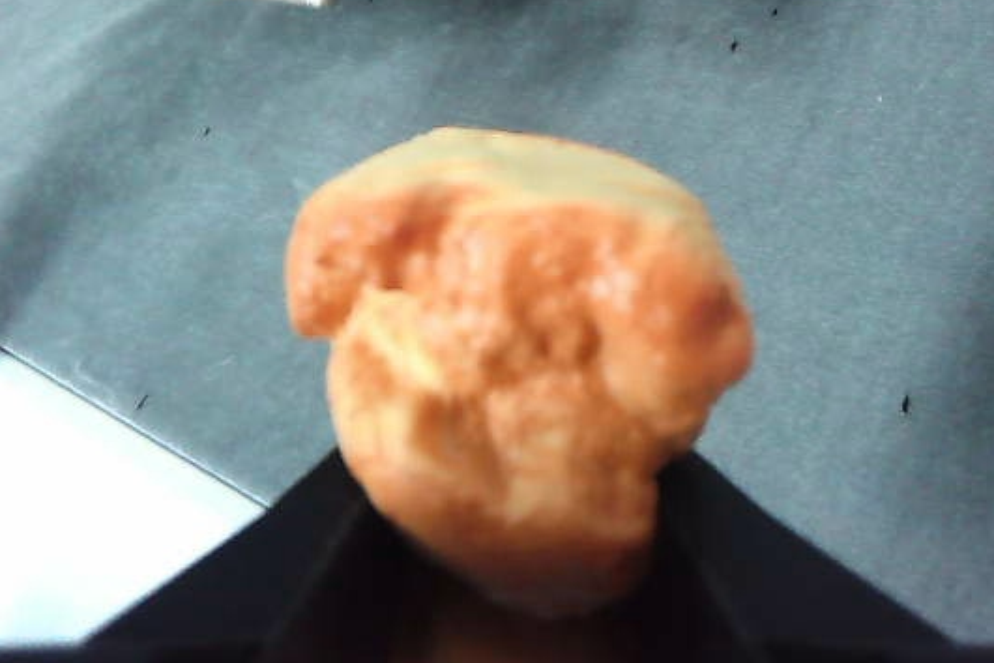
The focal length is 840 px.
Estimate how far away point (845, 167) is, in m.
0.323
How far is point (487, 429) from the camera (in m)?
0.077
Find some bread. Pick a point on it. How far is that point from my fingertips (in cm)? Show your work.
Where the fingertips would meet: pixel (514, 415), depth ≈ 12.3 cm
Bread: pixel (521, 349), depth ≈ 7.8 cm
Forward = object depth - fingertip depth = 7.8 - 12.3 = -4.5 cm
Right of the fingertips ≈ 0.0 cm
Down from the fingertips ≈ -1.7 cm
Total distance = sqrt(forward^2 + right^2 + down^2) = sqrt((-4.5)^2 + 0.0^2 + (-1.7)^2) = 4.8 cm
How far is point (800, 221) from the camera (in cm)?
32.3
